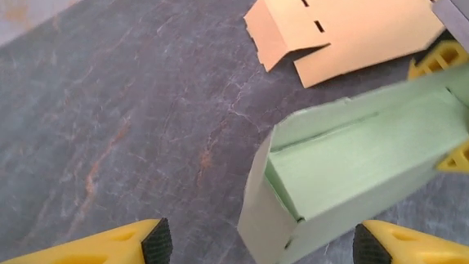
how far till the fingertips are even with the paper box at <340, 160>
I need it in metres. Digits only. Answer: 0.072
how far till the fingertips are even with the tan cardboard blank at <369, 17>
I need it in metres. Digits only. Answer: 0.320
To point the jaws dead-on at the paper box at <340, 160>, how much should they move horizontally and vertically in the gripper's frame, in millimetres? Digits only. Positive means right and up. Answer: 41, -22
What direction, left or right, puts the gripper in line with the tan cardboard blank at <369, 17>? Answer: right
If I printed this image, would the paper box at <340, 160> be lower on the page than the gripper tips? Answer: no
